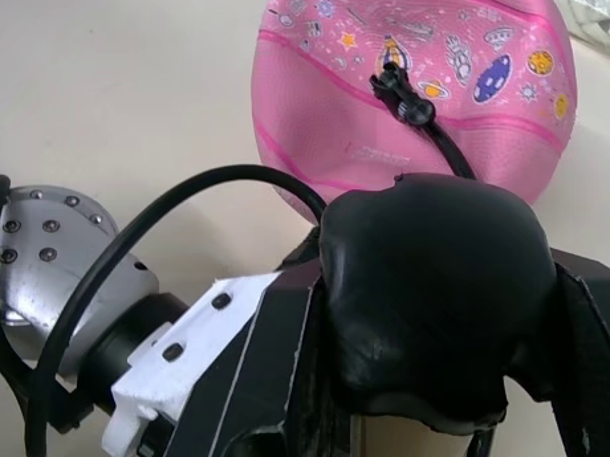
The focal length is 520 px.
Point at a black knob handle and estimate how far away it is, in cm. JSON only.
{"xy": [427, 288], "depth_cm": 7.3}
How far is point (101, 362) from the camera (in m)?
0.178
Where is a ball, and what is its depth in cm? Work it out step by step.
Location: (422, 49)
Endpoints: (254, 61), (574, 68)
Apparent span = √((574 - 254)² + (68 - 61)²) = 320 px
Physical span ≈ 15.6 cm
Depth = focal length × physical span / apparent span = 520 × 15.6 / 320 = 25.4 cm
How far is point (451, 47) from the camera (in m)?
0.257
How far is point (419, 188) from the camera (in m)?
0.089
